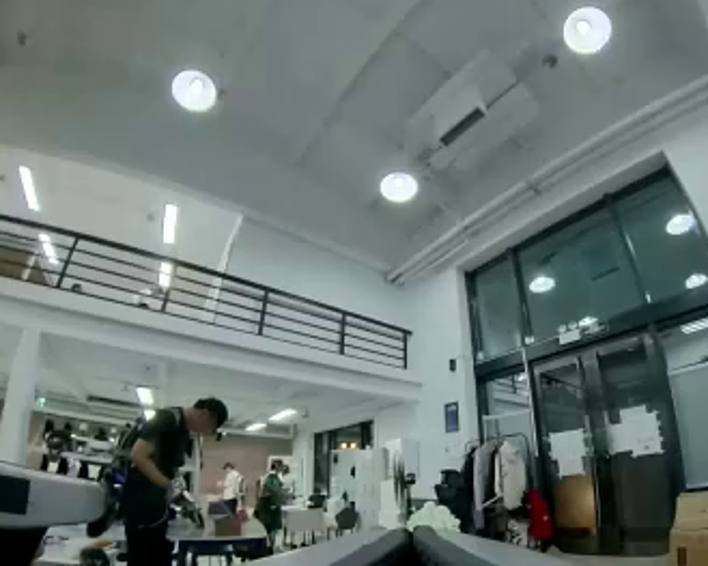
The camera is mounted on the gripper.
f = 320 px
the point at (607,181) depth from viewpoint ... 380.8 cm.
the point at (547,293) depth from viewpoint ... 440.9 cm.
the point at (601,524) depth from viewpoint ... 237.3 cm.
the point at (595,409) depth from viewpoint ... 307.0 cm.
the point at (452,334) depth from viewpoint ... 535.2 cm.
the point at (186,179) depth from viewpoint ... 504.9 cm.
